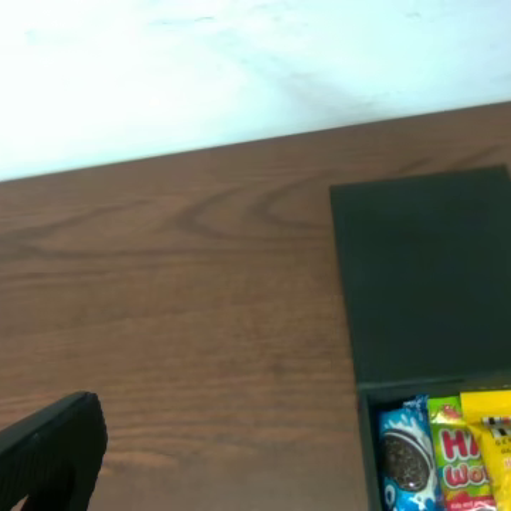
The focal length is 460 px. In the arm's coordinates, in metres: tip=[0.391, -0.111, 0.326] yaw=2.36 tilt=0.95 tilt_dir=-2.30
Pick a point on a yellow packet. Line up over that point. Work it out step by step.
Yellow packet: pixel (498, 410)
Spot straight below the gripper: (336, 481)
Gap right in the picture ≈ 0.130 m
Gap up in the picture ≈ 0.049 m
Picture right, in the arm's axes = (cos(yaw), sin(yaw)) = (cos(2.36), sin(2.36)) = (-0.710, 0.704)
Picture up, in the arm's axes = (-sin(yaw), cos(yaw)) = (-0.704, -0.710)
Move = gap right × picture right + gap up × picture up = 0.130 × (-0.710, 0.704) + 0.049 × (-0.704, -0.710) = (-0.127, 0.057) m
Target = tip + move = (0.391, -0.111) + (-0.127, 0.057) = (0.264, -0.054) m
Distance to move = √((-0.127)² + 0.057²) = 0.139 m
Lined up before the move (within 0.02 m)? 0.139 ≥ 0.02, so no
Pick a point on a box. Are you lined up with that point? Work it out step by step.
Box: pixel (473, 320)
Spot straight below the gripper: (336, 481)
Gap right in the picture ≈ 0.118 m
Gap up in the picture ≈ 0.120 m
Picture right, in the arm's axes = (cos(yaw), sin(yaw)) = (cos(2.36), sin(2.36)) = (-0.710, 0.704)
Picture up, in the arm's axes = (-sin(yaw), cos(yaw)) = (-0.704, -0.710)
Move = gap right × picture right + gap up × picture up = 0.118 × (-0.710, 0.704) + 0.120 × (-0.704, -0.710) = (-0.168, -0.002) m
Target = tip + move = (0.391, -0.111) + (-0.168, -0.002) = (0.223, -0.113) m
Distance to move = √((-0.168)² + (-0.002)²) = 0.168 m
Lined up (within 0.02 m)? 0.168 ≥ 0.02, so no
